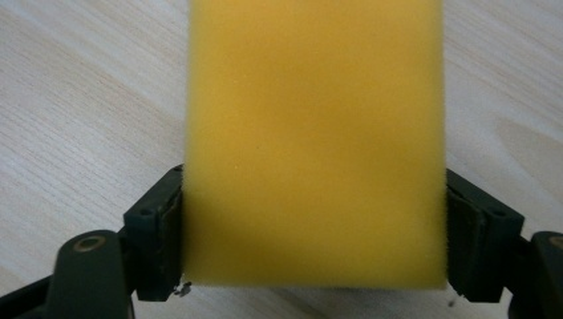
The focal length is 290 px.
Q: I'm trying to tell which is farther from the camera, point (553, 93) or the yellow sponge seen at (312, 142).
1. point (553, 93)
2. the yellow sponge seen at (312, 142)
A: 1
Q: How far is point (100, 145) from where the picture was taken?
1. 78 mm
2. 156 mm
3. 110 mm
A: 3
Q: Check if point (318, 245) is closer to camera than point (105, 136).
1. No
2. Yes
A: 2
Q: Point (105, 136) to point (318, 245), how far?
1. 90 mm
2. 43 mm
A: 1
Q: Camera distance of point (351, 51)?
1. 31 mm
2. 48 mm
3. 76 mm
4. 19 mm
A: 3
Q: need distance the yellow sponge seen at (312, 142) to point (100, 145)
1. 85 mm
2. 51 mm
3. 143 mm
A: 1
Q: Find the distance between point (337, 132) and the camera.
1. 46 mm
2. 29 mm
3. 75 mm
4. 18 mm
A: 3
